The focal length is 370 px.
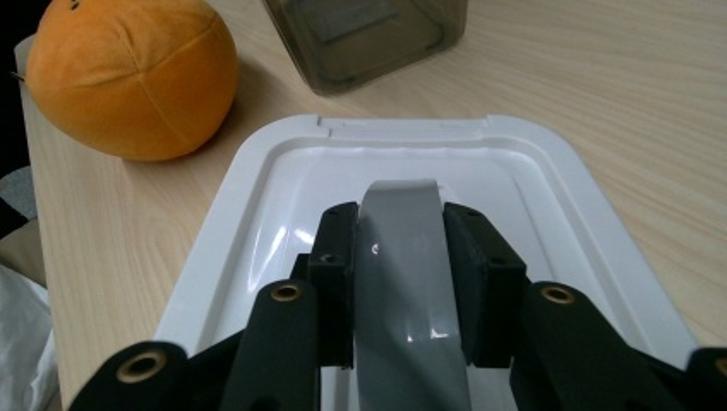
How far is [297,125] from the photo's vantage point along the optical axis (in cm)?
19.6

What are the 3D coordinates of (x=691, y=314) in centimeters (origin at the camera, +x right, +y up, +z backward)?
(12.5, -4.1, -14.0)

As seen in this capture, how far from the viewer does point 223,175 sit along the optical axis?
0.810 ft

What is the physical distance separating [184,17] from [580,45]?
24.8 centimetres

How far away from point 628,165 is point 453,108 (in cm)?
10.0

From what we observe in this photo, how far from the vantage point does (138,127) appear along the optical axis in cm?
21.3

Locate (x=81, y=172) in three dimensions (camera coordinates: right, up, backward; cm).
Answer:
(-21.9, 2.7, -28.7)

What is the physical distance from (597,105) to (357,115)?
5.66 inches

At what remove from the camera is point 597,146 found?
0.194m

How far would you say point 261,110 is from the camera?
0.281 metres

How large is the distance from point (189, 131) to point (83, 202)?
0.106 metres

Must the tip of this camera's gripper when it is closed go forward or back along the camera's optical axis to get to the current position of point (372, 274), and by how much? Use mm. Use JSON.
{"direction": "back", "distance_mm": 28}

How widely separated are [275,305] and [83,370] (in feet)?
0.608

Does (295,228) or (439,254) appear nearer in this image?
(439,254)

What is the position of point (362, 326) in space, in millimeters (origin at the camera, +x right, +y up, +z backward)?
(0, -26, -79)

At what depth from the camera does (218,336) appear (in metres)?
0.132

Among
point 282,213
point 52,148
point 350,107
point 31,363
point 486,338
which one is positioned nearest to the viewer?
point 486,338

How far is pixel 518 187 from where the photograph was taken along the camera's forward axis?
18.9 centimetres

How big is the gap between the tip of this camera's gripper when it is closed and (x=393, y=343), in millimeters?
41

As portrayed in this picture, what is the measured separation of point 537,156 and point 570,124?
0.119 feet

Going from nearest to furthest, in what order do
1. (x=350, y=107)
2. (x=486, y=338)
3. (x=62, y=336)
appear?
(x=486, y=338)
(x=62, y=336)
(x=350, y=107)

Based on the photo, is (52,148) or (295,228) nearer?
(295,228)

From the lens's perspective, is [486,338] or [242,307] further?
[242,307]

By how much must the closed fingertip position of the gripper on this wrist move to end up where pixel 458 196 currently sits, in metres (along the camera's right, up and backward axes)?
(0.039, 0.014, -0.074)

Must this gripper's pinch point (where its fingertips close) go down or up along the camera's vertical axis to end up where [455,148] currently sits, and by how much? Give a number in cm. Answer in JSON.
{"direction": "up", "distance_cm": 4.0}

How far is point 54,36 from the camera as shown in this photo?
0.194 m

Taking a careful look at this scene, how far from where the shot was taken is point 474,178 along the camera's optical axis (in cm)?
19.3
